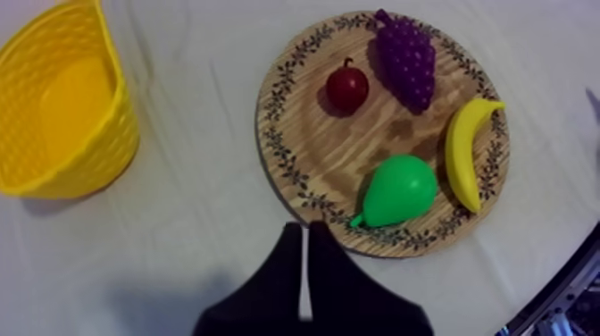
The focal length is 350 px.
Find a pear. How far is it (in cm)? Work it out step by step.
Location: (403, 188)
Edge pixels: (386, 224), (417, 158)
Size in the image = √((417 - 386)² + (224 - 158)²) = 73 px
Real size ≈ 7.6 cm
Distance from the camera = focal length · real size / size in the image = 350 · 7.6 / 73 = 36.4 cm
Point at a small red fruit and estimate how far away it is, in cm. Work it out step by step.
Location: (346, 80)
Edge pixels: (332, 104), (362, 72)
Size in the image = √((362 - 332)² + (104 - 72)²) = 44 px
Real size ≈ 5.2 cm
Distance from the camera = focal length · real size / size in the image = 350 · 5.2 / 44 = 41.4 cm
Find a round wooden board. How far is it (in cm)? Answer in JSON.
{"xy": [323, 149], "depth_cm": 40.8}
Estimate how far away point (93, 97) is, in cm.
41.2
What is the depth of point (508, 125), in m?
0.42
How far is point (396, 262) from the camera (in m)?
0.37
